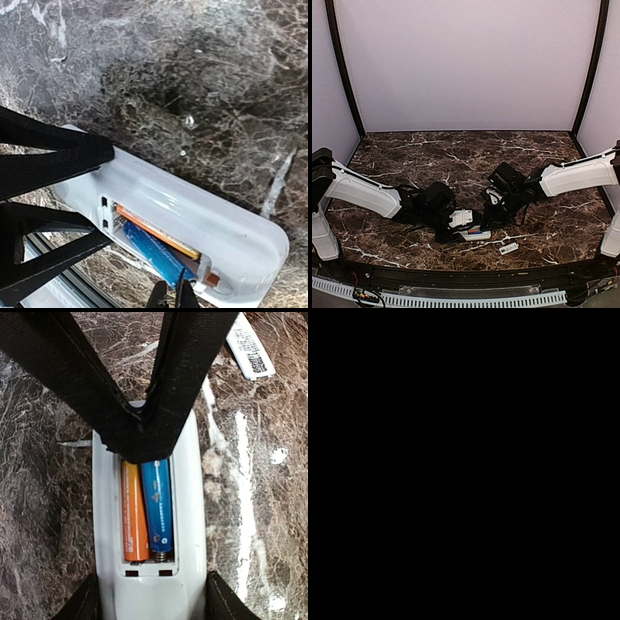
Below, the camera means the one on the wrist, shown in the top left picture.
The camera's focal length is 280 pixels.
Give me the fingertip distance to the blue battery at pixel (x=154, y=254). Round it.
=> 2cm
